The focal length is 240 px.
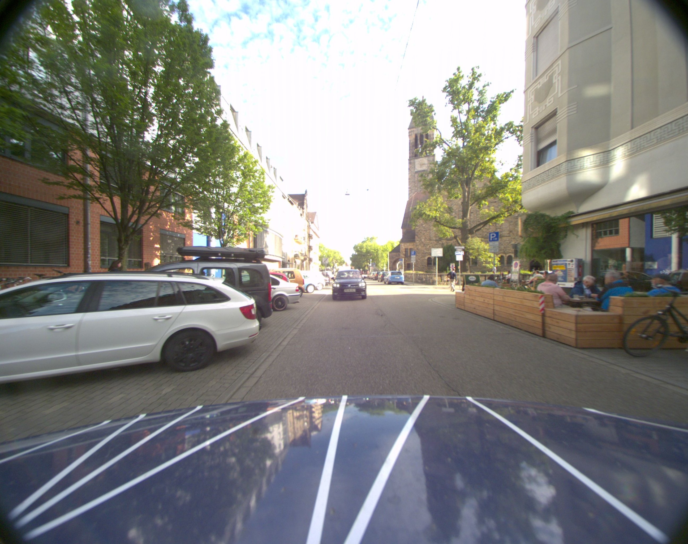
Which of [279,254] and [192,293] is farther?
[279,254]

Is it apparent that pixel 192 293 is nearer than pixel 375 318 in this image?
Yes

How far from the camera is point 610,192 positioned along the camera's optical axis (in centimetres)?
754

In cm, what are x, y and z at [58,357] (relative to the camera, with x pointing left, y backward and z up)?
(343, -289, -99)

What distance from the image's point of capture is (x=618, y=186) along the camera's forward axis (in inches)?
288

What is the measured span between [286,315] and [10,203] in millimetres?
10282

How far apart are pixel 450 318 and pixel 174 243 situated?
58.3ft

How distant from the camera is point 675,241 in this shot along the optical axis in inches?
401

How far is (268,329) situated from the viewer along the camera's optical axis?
688 cm

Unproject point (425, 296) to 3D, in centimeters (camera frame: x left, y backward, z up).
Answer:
(-483, -1456, -131)

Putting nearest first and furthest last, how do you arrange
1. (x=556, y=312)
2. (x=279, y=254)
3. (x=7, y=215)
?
(x=556, y=312) → (x=7, y=215) → (x=279, y=254)

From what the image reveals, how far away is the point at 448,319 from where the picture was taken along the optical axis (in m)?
7.83

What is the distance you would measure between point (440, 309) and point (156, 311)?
9.11 meters

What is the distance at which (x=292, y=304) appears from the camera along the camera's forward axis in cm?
934

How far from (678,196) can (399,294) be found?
11.2m

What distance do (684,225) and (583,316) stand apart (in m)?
11.2

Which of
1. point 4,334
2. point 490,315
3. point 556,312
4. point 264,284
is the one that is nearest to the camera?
point 4,334

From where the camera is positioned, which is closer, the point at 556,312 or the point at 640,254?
the point at 556,312

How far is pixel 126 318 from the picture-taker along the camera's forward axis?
3.28 metres

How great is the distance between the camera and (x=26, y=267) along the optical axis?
8.95m

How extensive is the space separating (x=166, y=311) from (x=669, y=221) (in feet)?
58.3

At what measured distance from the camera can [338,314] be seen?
30.7ft

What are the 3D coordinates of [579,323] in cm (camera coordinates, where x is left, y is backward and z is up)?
(-430, -444, -89)
